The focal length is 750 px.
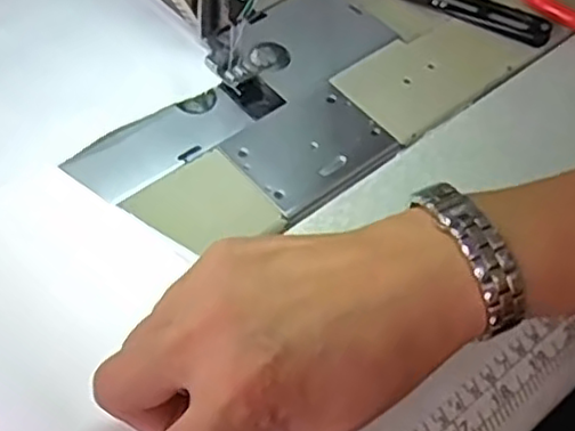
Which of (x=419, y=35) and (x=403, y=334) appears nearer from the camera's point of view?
(x=403, y=334)

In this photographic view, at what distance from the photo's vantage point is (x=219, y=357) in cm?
24.5

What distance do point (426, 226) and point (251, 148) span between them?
12.4 centimetres

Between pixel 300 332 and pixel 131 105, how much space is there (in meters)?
0.19

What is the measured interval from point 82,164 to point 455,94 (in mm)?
202

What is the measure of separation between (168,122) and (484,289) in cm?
18.8

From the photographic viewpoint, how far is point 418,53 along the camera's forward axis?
0.43 meters

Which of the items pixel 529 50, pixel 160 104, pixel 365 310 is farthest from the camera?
pixel 529 50

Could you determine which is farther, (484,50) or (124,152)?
(484,50)

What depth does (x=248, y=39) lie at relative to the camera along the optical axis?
417mm

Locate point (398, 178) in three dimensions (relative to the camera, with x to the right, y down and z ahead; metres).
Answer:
(0.055, -0.019, 0.378)

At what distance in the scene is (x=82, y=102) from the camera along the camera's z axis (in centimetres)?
38.0

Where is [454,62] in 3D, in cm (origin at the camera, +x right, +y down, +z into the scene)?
(9.3, -8.6, 42.5)

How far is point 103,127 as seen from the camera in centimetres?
37.1

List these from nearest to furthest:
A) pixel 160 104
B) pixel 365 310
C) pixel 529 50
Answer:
pixel 365 310 → pixel 160 104 → pixel 529 50

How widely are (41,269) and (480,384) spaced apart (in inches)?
7.63

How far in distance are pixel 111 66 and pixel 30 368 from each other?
0.17 meters

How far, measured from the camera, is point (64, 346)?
0.989ft

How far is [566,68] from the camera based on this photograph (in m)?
0.43

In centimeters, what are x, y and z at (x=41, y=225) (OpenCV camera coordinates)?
(-11.0, 0.4, 33.1)

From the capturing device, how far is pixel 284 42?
42.2 cm

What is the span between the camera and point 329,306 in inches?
10.00

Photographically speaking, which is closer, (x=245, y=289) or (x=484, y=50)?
(x=245, y=289)
